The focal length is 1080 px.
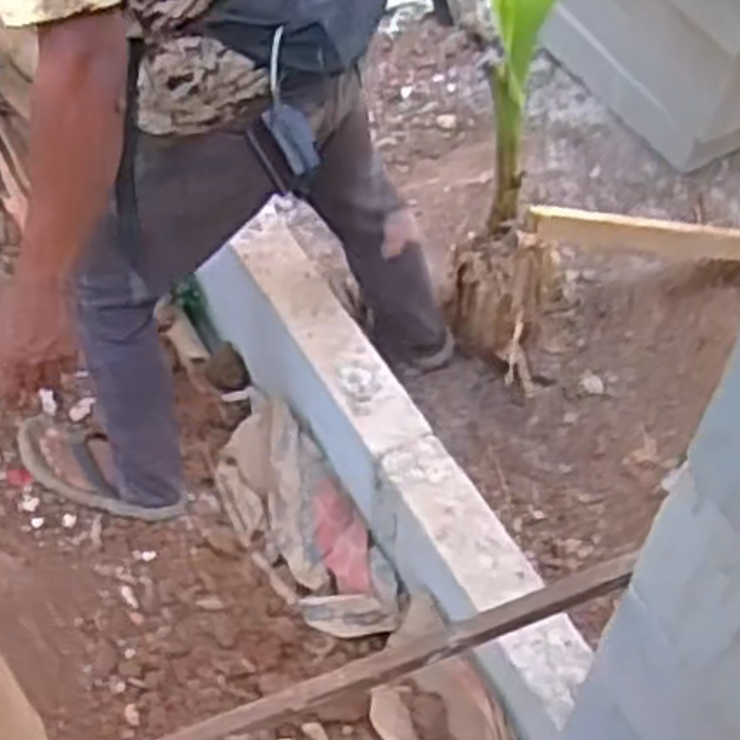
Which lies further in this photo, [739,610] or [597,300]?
[597,300]

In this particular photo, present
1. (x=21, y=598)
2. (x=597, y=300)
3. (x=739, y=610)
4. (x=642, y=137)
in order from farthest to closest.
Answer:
(x=642, y=137) → (x=597, y=300) → (x=21, y=598) → (x=739, y=610)

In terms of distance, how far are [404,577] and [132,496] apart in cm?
41.7

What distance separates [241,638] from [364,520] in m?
0.258

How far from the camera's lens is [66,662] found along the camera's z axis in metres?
1.422

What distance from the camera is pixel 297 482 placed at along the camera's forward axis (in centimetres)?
165.5

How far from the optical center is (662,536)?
864 millimetres

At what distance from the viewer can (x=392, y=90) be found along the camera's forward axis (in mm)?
2334

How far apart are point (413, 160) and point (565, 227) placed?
46.4 cm

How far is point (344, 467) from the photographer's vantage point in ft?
5.291

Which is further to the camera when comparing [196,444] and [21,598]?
[196,444]

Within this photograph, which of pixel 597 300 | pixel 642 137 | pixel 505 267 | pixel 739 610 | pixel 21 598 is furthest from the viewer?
pixel 642 137

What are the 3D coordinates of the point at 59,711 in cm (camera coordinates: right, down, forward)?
(-40.6, 44.6, 137.1)

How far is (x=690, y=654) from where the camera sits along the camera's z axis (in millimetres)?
857

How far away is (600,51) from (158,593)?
4.278ft

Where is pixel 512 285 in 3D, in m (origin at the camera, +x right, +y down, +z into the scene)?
(0.224, -0.131, 1.721)

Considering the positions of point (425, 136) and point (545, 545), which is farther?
point (425, 136)

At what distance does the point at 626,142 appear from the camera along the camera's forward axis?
204.1 cm

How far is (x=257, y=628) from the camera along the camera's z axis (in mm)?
1479

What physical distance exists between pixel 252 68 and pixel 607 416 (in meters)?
0.950

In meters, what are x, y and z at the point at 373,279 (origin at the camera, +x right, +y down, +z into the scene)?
(0.005, -0.131, 1.622)

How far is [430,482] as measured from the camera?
1.453 m

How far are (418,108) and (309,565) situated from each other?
3.628 feet
